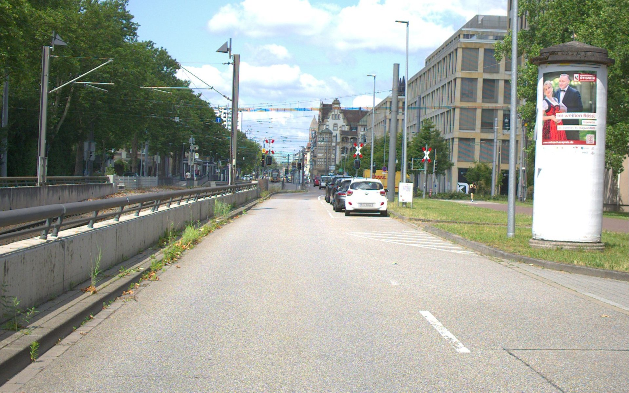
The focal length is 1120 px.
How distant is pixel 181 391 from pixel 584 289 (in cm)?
1005

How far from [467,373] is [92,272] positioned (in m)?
6.25

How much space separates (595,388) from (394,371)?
5.40 ft

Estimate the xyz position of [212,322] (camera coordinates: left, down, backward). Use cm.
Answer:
(108, 139, -1207)

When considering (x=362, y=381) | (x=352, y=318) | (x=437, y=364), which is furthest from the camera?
(x=352, y=318)

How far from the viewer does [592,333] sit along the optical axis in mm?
11742

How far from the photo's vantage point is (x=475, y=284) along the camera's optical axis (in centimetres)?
1722

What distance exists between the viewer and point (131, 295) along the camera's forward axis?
14219mm

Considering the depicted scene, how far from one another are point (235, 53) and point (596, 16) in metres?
21.4

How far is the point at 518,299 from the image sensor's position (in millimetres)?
15080

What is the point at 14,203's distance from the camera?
42.0 metres

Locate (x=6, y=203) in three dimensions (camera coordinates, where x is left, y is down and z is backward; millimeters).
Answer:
(11112, 395, -40768)

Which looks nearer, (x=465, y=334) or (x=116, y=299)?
(x=465, y=334)

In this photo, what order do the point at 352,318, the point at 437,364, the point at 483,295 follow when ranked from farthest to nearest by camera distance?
the point at 483,295, the point at 352,318, the point at 437,364

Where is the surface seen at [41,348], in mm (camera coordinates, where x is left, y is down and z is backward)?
(2246, 1289, -9306)

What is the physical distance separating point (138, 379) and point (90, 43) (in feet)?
241

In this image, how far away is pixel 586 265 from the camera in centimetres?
1965

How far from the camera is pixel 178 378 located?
8785 millimetres

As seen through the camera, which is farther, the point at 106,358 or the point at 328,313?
the point at 328,313

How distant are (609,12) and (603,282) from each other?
147 feet

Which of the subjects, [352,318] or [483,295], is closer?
[352,318]

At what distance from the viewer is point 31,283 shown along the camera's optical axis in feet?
35.5

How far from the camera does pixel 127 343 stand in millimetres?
10504
